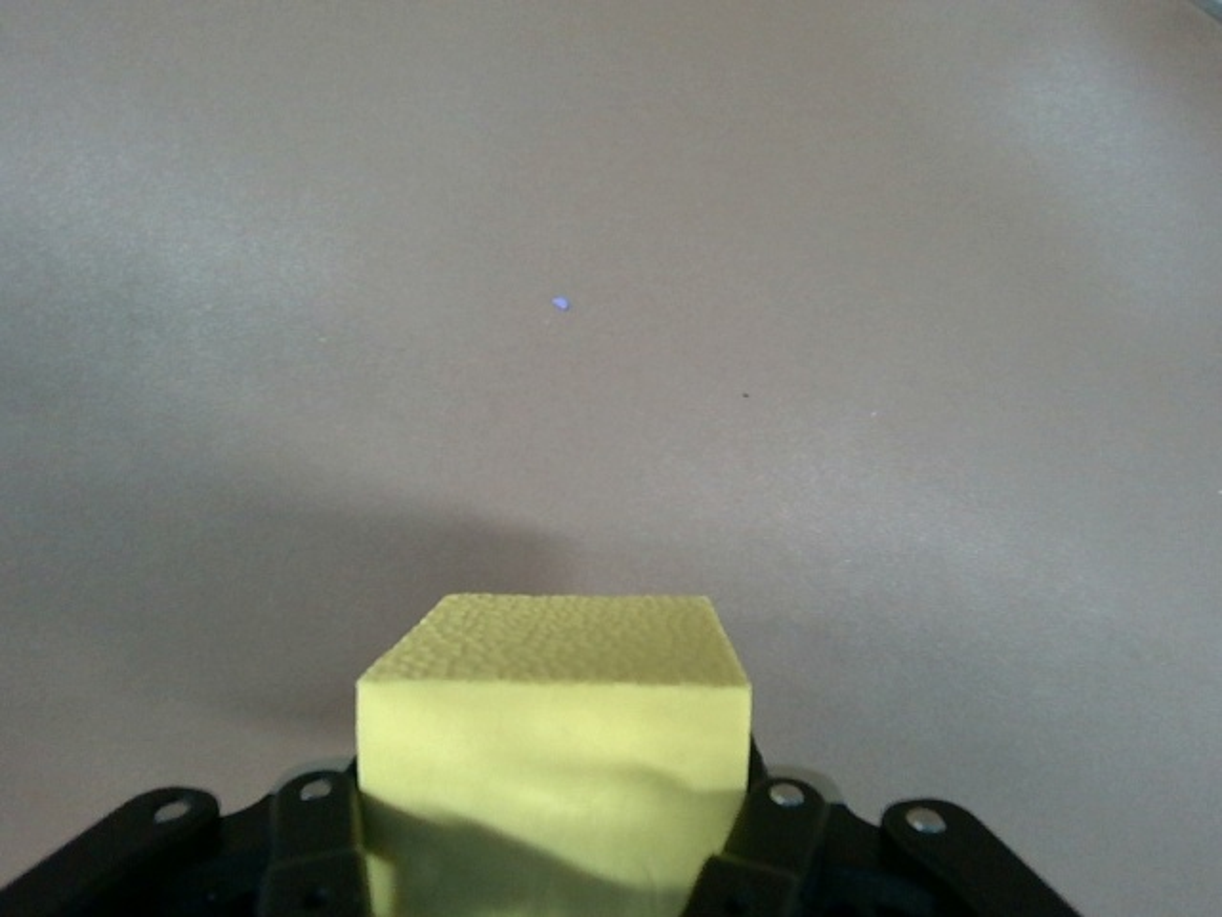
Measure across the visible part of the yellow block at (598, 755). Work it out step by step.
True size ≈ 6.1 cm
Endpoints: (358, 755), (747, 755)
Size in the image = 747 - 358 = 389 px
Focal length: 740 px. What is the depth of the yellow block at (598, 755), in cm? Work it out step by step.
Distance = focal length × true size / size in the image = 740 × 6.1 / 389 = 11.6 cm
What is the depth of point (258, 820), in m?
0.114
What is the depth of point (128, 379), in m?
0.216
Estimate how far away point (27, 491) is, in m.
0.213
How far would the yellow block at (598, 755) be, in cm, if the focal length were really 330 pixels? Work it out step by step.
Distance = focal length × true size / size in the image = 330 × 6.1 / 389 = 5.2 cm
